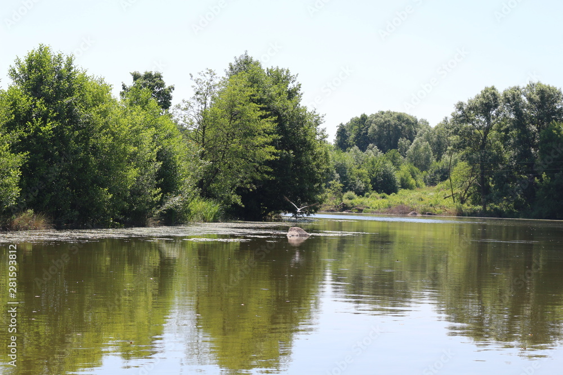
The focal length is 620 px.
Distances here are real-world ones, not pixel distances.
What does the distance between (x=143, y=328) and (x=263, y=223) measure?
42.2 metres

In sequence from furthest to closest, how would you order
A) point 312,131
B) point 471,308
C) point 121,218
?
point 312,131 → point 121,218 → point 471,308

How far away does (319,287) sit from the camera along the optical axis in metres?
14.9

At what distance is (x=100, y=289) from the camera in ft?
43.6

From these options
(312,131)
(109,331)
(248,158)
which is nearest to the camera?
(109,331)

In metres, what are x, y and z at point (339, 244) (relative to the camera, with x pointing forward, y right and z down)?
(29.03, 2.70, 2.69)

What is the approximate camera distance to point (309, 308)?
470 inches

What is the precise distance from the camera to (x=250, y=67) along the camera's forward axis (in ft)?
196

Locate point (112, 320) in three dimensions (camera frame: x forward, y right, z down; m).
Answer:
(10.14, -2.77, 2.18)

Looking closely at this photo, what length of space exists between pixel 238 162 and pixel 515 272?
1417 inches

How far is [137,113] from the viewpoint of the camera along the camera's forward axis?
43.5 m

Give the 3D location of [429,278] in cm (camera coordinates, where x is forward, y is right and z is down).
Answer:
(1745, 416, 255)

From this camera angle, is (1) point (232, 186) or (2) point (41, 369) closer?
(2) point (41, 369)

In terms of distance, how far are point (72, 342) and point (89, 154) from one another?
28144 mm

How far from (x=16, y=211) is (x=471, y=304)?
2412 centimetres

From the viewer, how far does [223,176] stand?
52.8m

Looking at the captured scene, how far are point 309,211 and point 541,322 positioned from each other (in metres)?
52.9

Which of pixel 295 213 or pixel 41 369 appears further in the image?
pixel 295 213

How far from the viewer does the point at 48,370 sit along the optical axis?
23.9ft

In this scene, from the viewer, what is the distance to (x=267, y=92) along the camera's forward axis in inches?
2330

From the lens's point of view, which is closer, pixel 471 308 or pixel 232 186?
pixel 471 308

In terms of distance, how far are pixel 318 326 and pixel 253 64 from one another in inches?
2050

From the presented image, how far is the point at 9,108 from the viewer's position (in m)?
31.6
